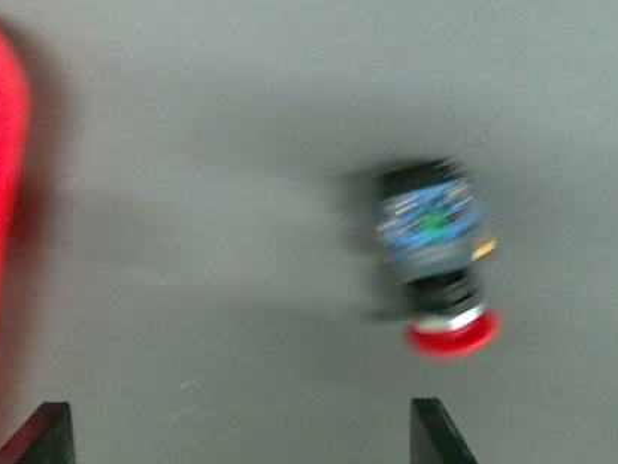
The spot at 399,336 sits 289 millimeters from the camera.
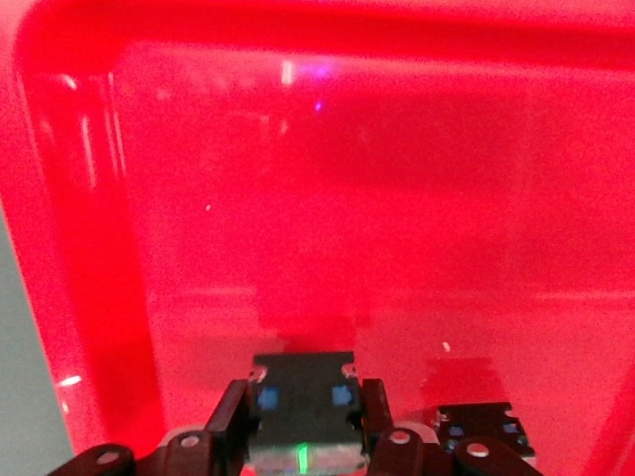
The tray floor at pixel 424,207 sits 155 millimeters from the camera.
